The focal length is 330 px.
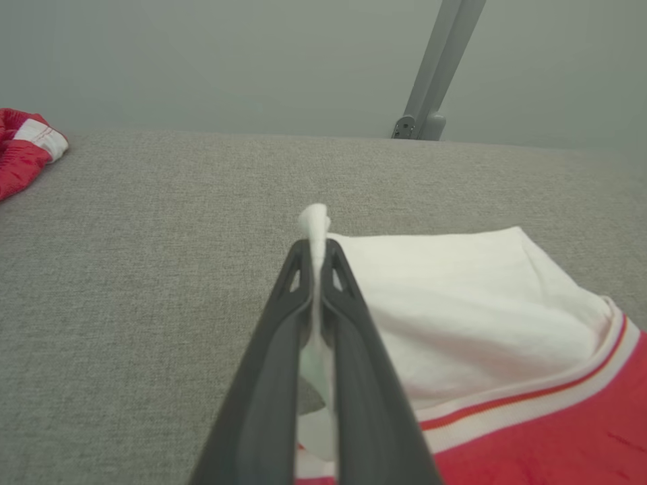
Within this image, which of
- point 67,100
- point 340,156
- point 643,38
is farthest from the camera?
point 643,38

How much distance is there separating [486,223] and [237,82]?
409 millimetres

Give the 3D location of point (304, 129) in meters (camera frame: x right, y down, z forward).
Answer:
(-0.032, -0.192, 0.551)

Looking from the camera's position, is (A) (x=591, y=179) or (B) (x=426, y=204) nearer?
(B) (x=426, y=204)

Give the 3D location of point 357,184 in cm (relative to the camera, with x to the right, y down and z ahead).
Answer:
(2.4, -4.2, 23.8)

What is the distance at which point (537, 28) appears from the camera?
491mm

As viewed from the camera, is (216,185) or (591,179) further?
(591,179)

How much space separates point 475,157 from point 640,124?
0.664 m

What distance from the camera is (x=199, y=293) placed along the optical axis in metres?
0.161

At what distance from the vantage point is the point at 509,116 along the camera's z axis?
0.608 metres

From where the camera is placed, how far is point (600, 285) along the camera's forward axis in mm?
204

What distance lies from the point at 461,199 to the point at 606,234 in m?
0.105

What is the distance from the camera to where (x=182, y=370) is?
0.137 m

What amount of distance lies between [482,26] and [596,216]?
37.7cm

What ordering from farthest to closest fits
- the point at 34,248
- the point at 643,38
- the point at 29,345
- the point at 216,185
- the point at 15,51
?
the point at 643,38
the point at 15,51
the point at 216,185
the point at 34,248
the point at 29,345

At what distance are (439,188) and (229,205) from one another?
155mm

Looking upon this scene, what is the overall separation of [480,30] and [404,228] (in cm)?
44.5

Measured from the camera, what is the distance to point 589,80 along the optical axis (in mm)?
574

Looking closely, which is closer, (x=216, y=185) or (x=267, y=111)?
(x=216, y=185)

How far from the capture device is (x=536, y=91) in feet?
1.886

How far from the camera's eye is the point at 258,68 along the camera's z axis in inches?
18.21

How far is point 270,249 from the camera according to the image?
0.186 meters

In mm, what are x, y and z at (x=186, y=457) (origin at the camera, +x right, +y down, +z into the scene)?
(-50, 79, 118)
